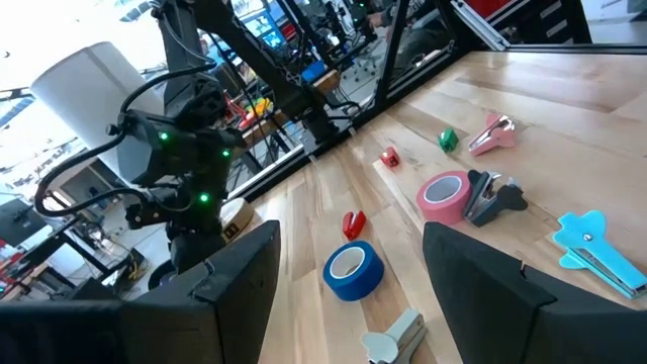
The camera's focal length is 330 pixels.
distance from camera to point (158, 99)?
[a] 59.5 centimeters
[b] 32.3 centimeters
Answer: [a]
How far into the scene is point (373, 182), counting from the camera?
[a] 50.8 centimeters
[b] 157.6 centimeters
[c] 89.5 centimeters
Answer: [a]
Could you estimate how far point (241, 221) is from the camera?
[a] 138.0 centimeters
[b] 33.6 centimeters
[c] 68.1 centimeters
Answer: [c]
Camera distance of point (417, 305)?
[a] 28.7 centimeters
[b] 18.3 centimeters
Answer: [a]
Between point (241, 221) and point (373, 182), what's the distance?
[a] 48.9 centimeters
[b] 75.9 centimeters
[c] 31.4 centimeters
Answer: [c]
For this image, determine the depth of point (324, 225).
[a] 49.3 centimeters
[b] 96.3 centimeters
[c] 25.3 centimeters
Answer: [a]
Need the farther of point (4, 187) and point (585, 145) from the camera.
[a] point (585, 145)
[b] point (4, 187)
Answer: [b]
